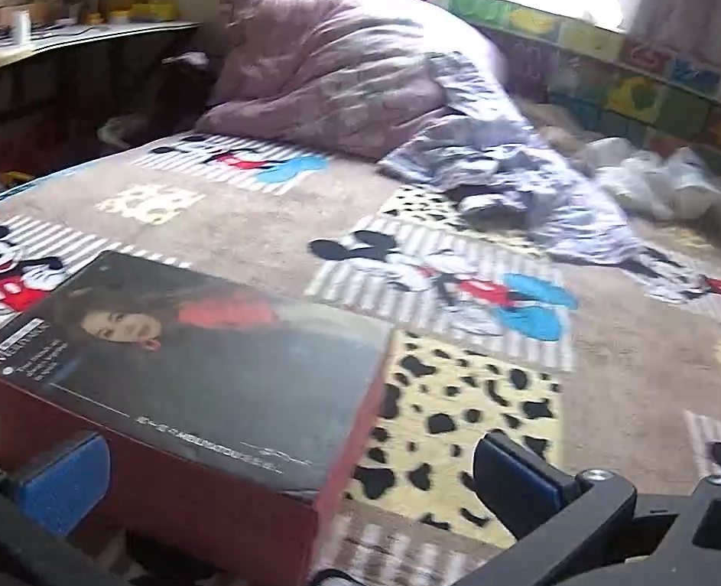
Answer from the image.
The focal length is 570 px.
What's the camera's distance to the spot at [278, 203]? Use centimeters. 94.8 cm or so.
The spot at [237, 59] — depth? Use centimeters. 134.4 cm or so.
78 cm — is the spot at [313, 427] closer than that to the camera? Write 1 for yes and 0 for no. 1
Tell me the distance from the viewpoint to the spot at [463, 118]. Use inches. About 46.8 in from the camera.
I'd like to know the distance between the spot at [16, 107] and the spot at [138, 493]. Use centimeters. Just about 203.2 cm.
